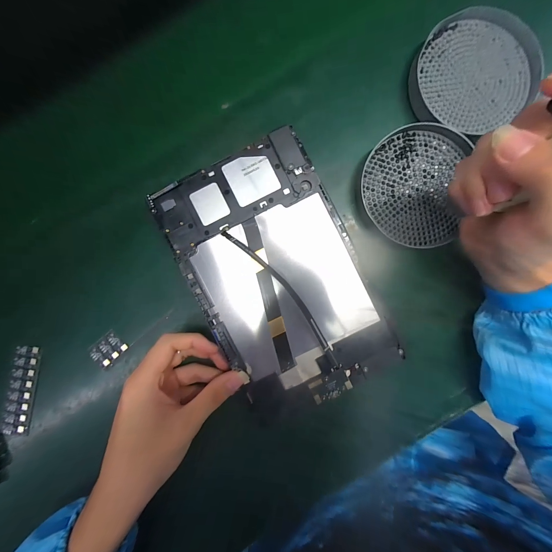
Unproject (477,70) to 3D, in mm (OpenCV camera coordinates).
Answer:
(196, -200, 242)

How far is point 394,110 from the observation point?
25.3 centimetres

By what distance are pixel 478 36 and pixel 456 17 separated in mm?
28

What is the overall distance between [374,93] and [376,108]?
16 millimetres

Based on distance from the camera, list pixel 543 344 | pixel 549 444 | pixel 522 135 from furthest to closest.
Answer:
1. pixel 549 444
2. pixel 543 344
3. pixel 522 135

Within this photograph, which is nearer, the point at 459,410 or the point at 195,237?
the point at 195,237

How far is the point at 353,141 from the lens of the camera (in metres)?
0.255

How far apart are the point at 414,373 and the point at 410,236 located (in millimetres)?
146

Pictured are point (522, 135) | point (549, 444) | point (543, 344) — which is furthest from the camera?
point (549, 444)

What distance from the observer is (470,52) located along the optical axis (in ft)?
0.794

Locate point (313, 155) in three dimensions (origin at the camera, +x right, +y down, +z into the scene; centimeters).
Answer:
(3.8, -12.3, 25.4)

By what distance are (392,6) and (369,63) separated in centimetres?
6.3

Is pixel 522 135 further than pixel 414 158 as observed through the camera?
No

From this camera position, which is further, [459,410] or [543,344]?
[459,410]

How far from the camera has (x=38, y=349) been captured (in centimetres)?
26.7

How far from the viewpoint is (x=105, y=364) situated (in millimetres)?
263

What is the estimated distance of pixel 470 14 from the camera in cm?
23.9

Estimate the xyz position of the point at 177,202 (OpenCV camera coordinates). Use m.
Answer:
(-0.091, -0.068, 0.232)

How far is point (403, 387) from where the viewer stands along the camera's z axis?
0.270 metres

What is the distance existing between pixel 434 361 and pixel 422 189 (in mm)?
177

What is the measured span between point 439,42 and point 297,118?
15.2 centimetres

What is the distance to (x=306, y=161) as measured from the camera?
0.749 feet

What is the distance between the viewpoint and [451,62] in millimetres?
243
